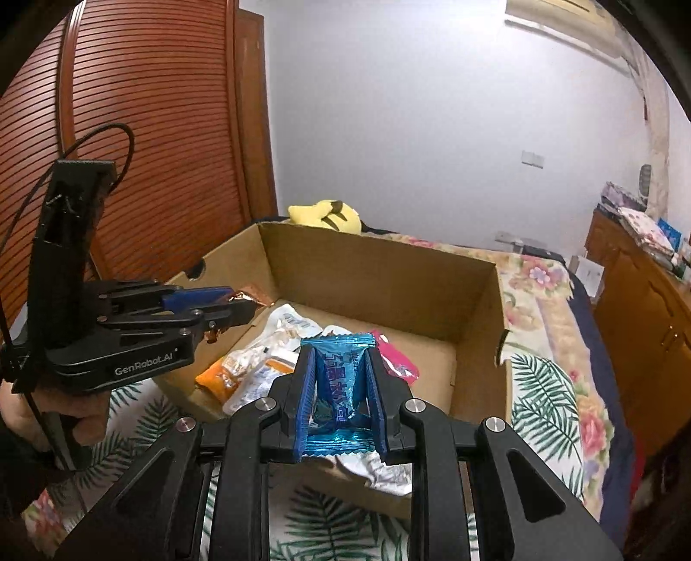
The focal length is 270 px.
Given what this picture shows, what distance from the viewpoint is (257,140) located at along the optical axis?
1739 mm

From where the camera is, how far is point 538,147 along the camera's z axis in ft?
3.949

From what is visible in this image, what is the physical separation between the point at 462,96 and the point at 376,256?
1700 mm

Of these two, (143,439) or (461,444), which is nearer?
(461,444)

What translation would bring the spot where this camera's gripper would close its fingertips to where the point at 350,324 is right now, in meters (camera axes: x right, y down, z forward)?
(0.015, 0.015, 0.230)

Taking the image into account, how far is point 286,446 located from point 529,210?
2.049 m

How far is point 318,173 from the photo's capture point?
1981 mm

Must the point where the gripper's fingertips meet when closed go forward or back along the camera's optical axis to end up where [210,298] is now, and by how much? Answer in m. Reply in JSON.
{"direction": "forward", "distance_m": 0.055}

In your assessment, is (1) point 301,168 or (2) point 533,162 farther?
(1) point 301,168

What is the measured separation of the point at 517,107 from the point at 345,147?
1.290m

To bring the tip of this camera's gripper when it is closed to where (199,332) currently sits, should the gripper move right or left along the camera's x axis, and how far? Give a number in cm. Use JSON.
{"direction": "left", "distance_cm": 8.5}

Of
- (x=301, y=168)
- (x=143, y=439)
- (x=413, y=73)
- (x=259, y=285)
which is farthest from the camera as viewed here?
(x=301, y=168)

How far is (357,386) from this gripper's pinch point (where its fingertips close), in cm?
2.3

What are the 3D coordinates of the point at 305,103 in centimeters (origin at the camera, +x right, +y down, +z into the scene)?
(-25.1, -139.9, 166.8)

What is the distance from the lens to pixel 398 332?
0.342 meters

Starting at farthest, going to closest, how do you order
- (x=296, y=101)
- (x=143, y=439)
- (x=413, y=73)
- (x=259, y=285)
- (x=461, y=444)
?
(x=296, y=101) → (x=413, y=73) → (x=259, y=285) → (x=143, y=439) → (x=461, y=444)

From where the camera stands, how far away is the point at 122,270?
0.622 metres

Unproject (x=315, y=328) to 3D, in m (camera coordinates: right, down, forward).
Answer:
(-0.031, 0.055, 0.346)

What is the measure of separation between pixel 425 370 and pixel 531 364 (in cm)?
15.4

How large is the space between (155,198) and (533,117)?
6.824 feet

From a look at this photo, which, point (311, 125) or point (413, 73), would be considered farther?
point (311, 125)

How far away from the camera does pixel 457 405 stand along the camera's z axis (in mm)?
219

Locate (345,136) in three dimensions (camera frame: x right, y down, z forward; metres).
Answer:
(0.050, -1.102, 1.725)

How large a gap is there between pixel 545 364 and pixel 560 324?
63.5 cm

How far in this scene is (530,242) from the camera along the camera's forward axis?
1.589 meters

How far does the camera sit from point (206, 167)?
2.814ft

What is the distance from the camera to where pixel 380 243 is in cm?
29.2
